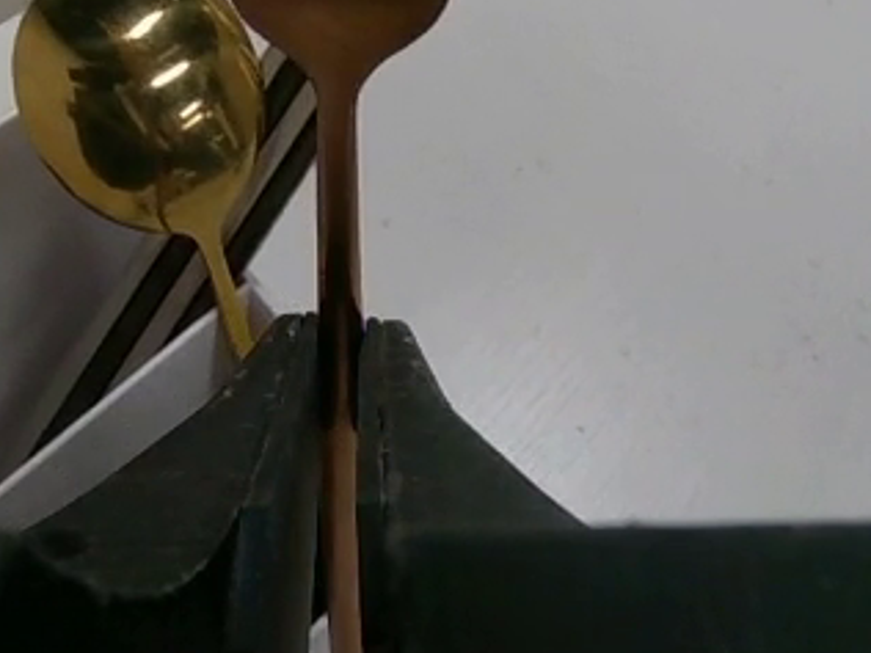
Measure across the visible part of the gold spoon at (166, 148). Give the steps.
Physical size ≈ 3.7 cm
Edges: (100, 214), (257, 59)
Size in the image = √((257 − 100)² + (214 − 59)²) = 221 px
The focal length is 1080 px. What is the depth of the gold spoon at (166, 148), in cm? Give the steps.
Depth = focal length × physical size ÷ size in the image = 1080 × 3.7 ÷ 221 = 18.1 cm
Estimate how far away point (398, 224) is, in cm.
35.5
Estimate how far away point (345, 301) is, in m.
0.137
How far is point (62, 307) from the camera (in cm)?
22.7
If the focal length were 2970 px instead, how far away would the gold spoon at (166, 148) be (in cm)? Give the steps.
Depth = focal length × physical size ÷ size in the image = 2970 × 3.7 ÷ 221 = 49.7 cm
